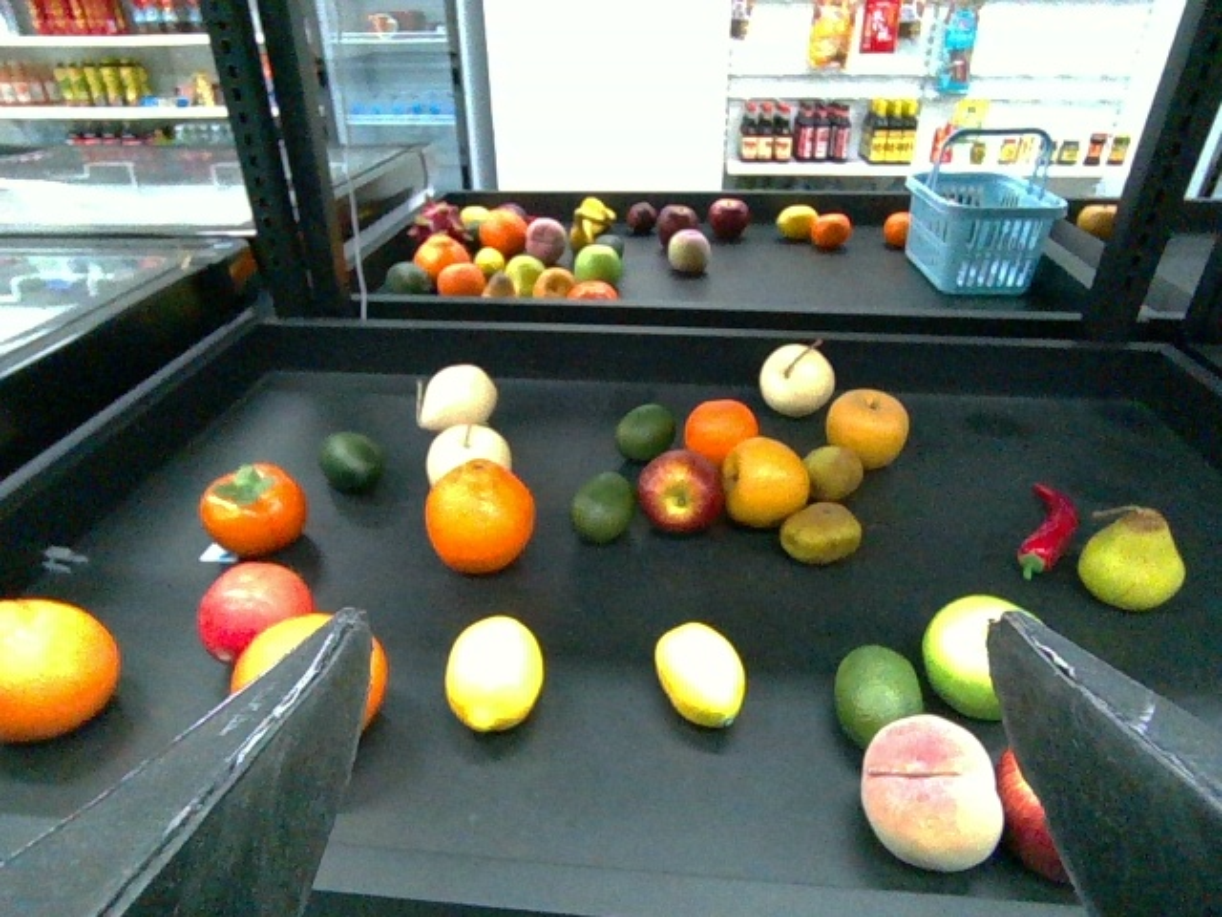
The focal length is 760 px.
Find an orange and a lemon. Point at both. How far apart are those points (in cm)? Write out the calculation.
Orange: at (62, 663), depth ~ 51.3 cm
Lemon: at (493, 667), depth ~ 53.2 cm
Offset in the image plane ~ 29.2 cm
Depth offset = 53.2 - 51.3 = 1.9 cm
Straight-line distance = sqrt(offset in the image plane**2 + depth offset**2) = sqrt(29.2**2 + 1.9**2) = 29.3 cm
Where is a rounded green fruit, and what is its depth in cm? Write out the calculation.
Pixel: (350, 457)
Opposite edges: (319, 462), (384, 462)
Size in pixels = 384 - 319 = 65 px
Real size ~ 6.6 cm
Depth = focal length * real size / size in pixels = 760 * 6.6 / 65 = 77.2 cm
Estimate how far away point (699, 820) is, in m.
0.490
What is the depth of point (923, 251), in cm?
161.8
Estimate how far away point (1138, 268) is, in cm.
99.1
